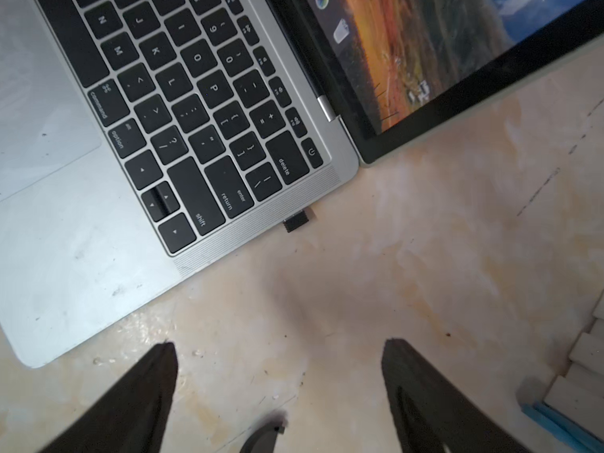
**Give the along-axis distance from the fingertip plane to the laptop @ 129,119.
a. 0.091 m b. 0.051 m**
a

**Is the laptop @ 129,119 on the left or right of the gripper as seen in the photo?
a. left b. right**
a

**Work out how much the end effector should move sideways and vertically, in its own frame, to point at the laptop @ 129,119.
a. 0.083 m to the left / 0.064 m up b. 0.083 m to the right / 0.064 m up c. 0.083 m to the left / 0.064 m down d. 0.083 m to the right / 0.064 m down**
a

